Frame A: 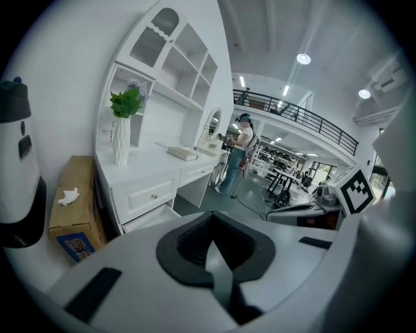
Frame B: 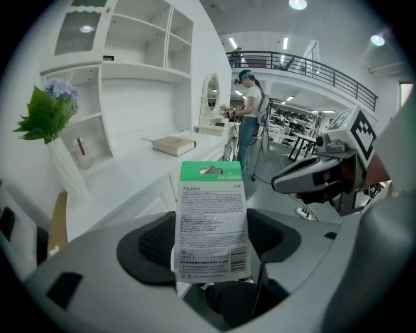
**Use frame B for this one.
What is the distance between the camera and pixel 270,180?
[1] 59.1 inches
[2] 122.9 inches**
1

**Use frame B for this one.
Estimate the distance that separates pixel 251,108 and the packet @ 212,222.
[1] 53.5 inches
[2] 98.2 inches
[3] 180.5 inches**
1

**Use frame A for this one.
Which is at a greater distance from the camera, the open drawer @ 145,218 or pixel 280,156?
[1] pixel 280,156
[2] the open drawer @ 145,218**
1

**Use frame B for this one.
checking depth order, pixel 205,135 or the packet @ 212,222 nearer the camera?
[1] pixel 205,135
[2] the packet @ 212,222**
2

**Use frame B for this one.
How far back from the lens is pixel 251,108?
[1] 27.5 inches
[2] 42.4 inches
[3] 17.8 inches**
2

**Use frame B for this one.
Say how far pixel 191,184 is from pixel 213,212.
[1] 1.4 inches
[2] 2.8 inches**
1

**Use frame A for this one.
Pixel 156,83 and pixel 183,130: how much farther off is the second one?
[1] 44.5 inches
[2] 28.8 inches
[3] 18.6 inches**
2

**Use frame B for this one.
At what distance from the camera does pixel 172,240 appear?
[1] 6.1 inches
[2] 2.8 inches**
2

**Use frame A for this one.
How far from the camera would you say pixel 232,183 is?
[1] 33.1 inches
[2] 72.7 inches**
2

